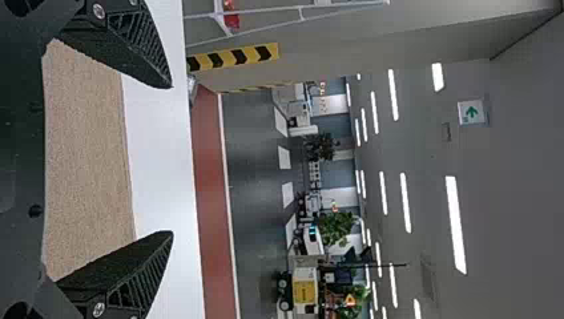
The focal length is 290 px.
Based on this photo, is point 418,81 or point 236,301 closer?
point 236,301

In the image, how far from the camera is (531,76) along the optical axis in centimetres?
220.9

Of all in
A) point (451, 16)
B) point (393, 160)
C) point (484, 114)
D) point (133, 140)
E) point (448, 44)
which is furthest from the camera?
point (393, 160)

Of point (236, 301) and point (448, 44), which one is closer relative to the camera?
point (448, 44)

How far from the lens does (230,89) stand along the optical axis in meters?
2.93

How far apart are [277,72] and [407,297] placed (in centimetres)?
642.8

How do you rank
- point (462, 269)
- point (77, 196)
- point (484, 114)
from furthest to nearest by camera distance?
point (462, 269)
point (484, 114)
point (77, 196)

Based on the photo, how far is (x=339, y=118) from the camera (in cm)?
1121.9

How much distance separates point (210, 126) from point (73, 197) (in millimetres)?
2749

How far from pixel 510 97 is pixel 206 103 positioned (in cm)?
276.4

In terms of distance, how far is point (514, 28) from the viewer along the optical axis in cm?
209.8

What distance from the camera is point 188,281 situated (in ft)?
1.71

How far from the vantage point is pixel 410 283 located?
252.22 inches

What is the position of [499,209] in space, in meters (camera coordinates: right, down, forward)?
(2.076, 0.499, 2.787)

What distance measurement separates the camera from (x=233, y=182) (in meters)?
3.52

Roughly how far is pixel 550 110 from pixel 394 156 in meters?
4.87

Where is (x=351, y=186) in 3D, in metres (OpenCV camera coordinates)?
(2.494, 1.088, 11.016)

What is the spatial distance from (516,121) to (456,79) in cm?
115.7

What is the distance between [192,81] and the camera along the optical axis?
85.35 inches

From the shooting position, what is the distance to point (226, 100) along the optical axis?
3.55m

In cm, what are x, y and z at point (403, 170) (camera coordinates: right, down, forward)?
(252.1, 27.0, 619.0)

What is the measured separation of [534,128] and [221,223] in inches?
113.42

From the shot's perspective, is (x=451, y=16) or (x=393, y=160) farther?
(x=393, y=160)
